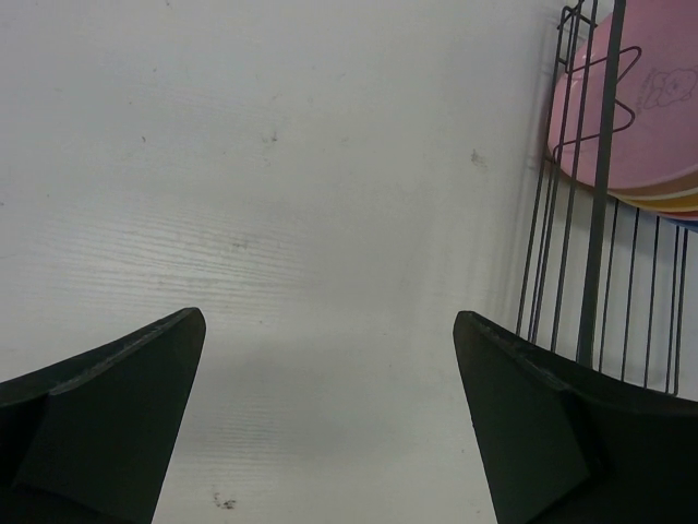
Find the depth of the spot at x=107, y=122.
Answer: roughly 29.8 centimeters
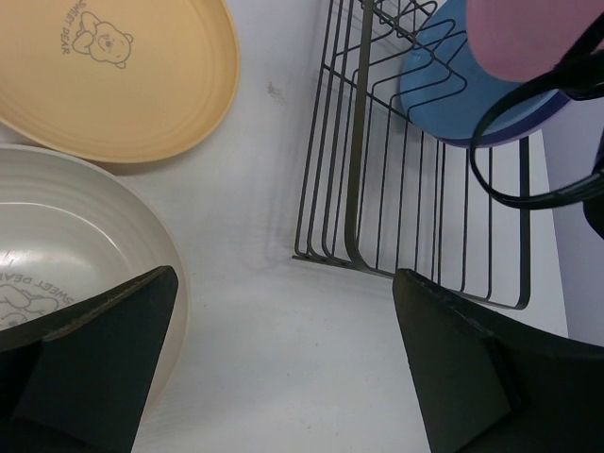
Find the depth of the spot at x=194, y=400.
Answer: roughly 27.7 centimeters
